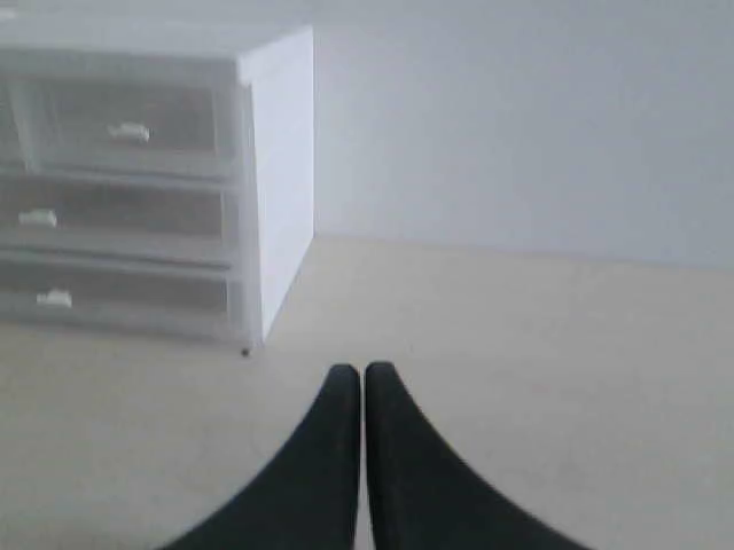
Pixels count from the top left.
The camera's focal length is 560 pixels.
Query: Is the white handle at [129, 131] less than 30 in from where the fingers end?
A. No B. Yes
Result: B
